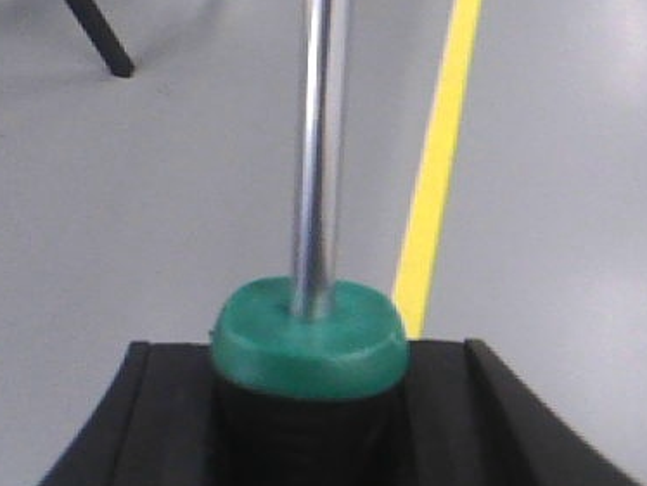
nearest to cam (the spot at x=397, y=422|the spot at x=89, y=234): spot at x=397, y=422
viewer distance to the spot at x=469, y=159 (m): 1.60
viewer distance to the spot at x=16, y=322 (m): 1.42
